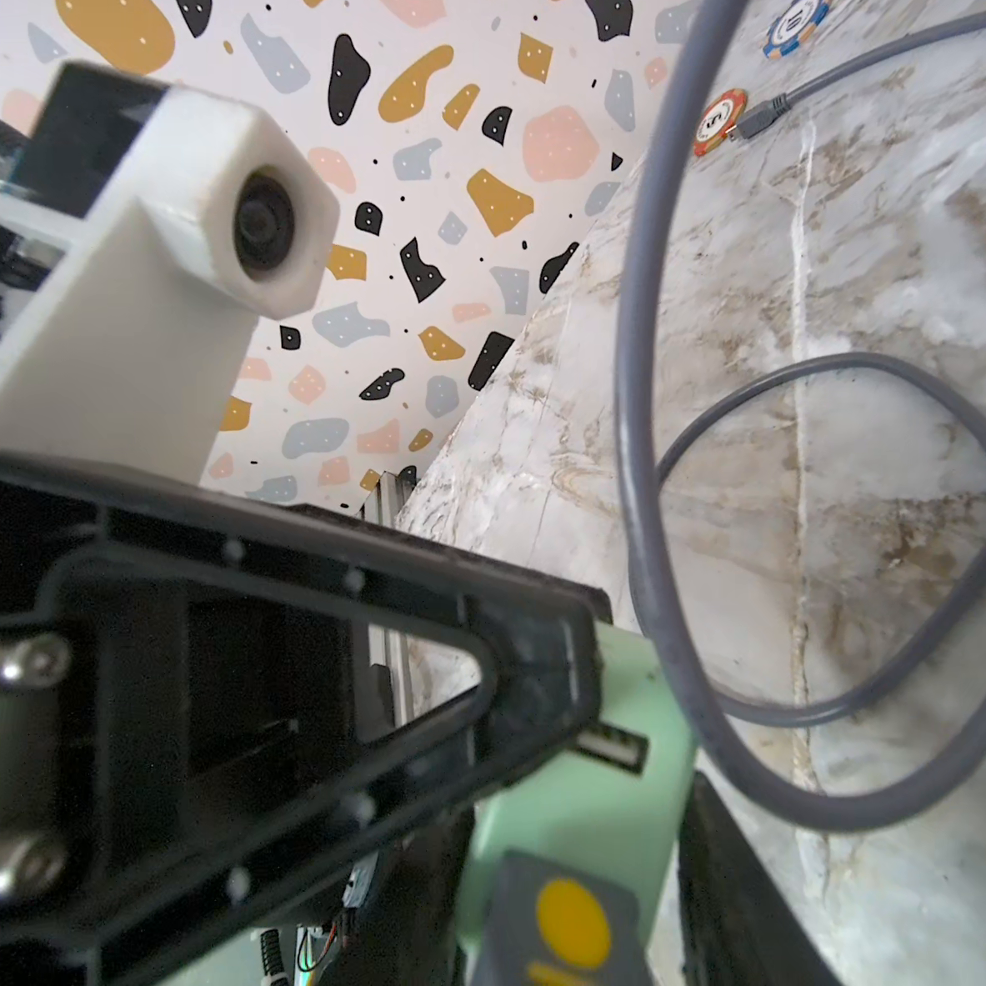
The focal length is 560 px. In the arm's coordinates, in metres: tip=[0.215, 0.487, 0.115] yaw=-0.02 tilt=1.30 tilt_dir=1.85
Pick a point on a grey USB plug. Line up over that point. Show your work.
Grey USB plug: pixel (760, 117)
Where the gripper would land: (838, 871)
Error right in the image ≈ 0.063 m (as if seen from straight overhead; perspective puts the point's pixel left of the landing spot)
Error up in the image ≈ 0.304 m
Image right, in the arm's axes = (cos(yaw), sin(yaw)) = (cos(-0.02), sin(-0.02)) = (1.000, -0.020)
Image up, in the arm's axes = (-sin(yaw), cos(yaw)) = (0.020, 1.000)
Move = error right · image right + error up · image up = 0.063 · (1.000, -0.020) + 0.304 · (0.020, 1.000) = (0.069, 0.303) m
Goal = tip + move = (0.215, 0.487) + (0.069, 0.303) = (0.284, 0.790) m
Distance to move = √(0.069² + 0.303²) = 0.311 m
Lined up to begin with (within 0.02 m)? 0.311 ≥ 0.02, so no
